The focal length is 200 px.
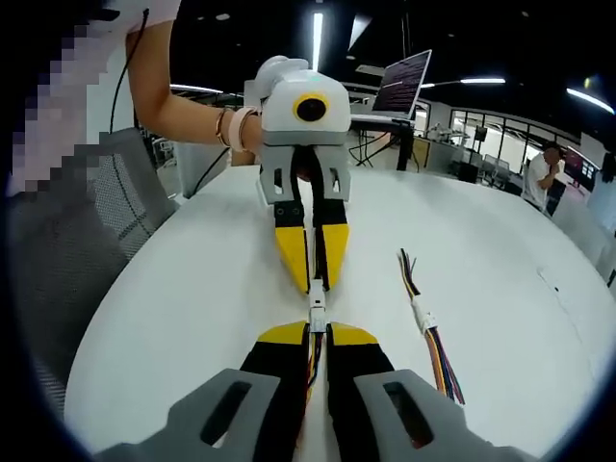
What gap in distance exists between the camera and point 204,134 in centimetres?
24.1

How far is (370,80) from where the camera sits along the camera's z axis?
472.3 centimetres

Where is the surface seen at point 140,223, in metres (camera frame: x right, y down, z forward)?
(-0.246, -0.016, 0.207)

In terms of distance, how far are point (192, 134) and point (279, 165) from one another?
0.199 m

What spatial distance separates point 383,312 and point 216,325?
12.8 cm

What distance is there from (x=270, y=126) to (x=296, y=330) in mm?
135

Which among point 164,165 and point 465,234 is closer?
point 465,234

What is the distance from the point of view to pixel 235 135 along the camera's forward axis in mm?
221

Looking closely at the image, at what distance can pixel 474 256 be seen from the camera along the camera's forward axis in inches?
8.10

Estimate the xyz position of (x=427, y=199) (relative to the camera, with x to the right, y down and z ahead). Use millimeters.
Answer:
(227, -72, 363)

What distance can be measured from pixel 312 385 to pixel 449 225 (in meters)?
0.297

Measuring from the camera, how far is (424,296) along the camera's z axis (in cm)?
15.6

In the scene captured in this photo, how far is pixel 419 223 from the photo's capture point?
0.272 meters

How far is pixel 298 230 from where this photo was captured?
0.496 ft

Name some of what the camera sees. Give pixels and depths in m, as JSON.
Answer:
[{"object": "laptop", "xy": [404, 91], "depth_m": 0.448}]

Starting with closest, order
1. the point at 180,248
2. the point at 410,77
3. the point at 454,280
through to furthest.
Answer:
the point at 454,280
the point at 180,248
the point at 410,77

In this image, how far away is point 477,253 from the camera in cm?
21.2

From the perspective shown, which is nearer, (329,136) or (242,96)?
(329,136)
